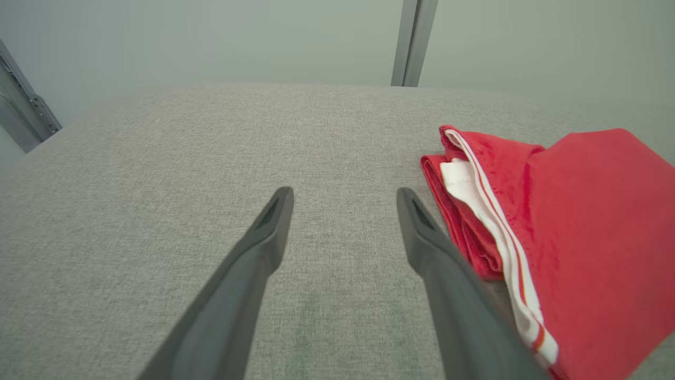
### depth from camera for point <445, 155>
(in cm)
22.5 cm

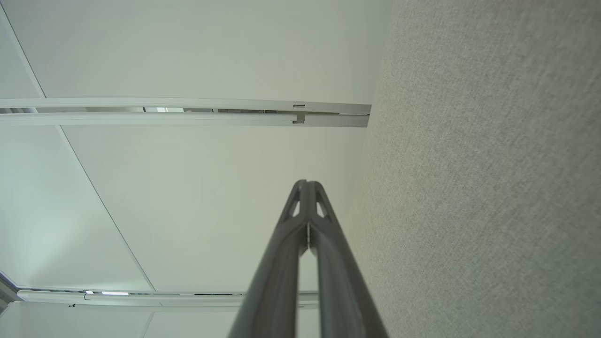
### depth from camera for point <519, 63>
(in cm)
13.2 cm

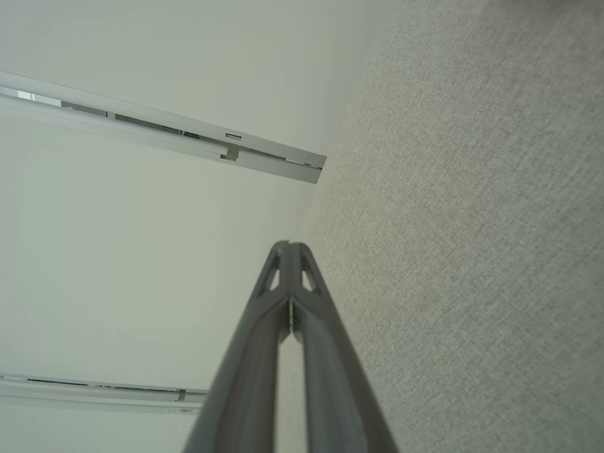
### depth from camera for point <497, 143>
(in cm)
16.7 cm

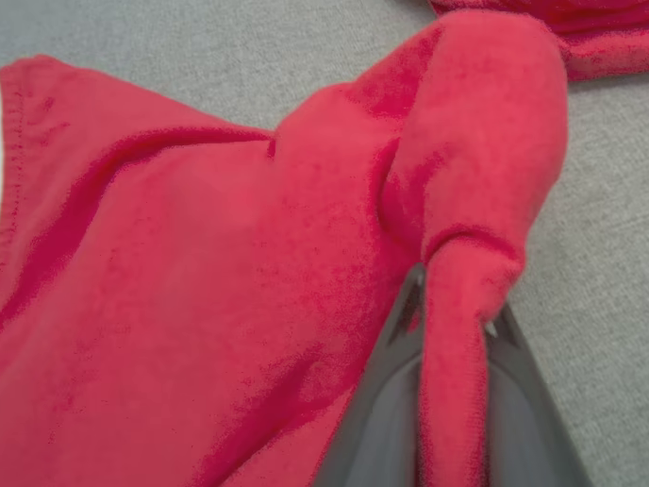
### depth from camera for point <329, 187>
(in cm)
12.4 cm

